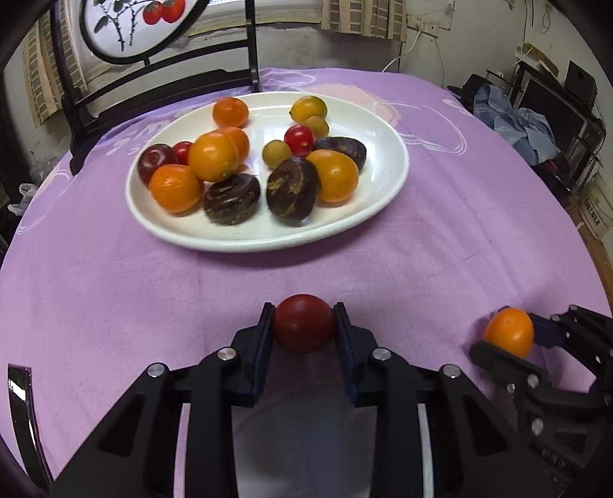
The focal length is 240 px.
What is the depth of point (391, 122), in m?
0.26
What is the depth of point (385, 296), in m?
0.14
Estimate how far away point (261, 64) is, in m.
0.72
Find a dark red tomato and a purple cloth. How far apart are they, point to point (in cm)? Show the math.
Dark red tomato: pixel (304, 323), depth ≈ 9.9 cm
Purple cloth: pixel (441, 245), depth ≈ 16.2 cm
Gap in the image plane ≈ 11.3 cm
Depth gap = 16.2 − 9.9 = 6.3 cm
Distance = √(gap in the image plane² + depth gap²) = √(11.3² + 6.3²) = 12.9 cm
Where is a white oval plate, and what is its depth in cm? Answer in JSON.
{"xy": [387, 199], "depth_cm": 13.5}
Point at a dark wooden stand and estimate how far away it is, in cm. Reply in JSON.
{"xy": [172, 89], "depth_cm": 27.2}
